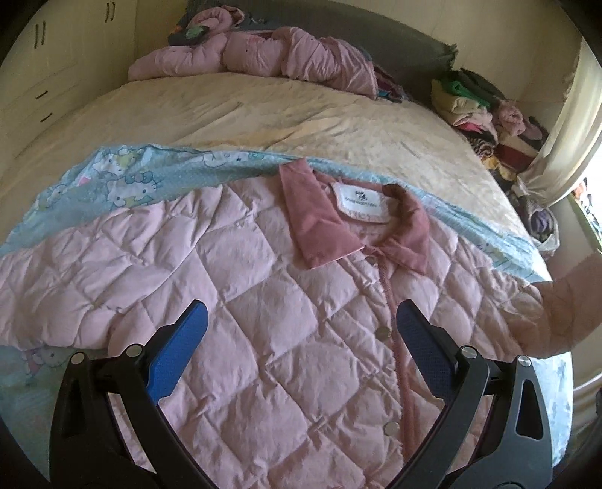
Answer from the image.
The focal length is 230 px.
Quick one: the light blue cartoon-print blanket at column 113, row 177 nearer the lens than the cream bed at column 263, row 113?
Yes
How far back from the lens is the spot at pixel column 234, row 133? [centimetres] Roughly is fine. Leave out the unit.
47
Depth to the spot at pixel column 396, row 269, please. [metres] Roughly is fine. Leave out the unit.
0.28
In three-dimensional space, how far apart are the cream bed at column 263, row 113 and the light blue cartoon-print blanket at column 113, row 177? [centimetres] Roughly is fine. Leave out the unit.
44
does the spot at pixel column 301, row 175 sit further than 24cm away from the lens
Yes
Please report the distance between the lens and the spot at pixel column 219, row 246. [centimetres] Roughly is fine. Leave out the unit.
24
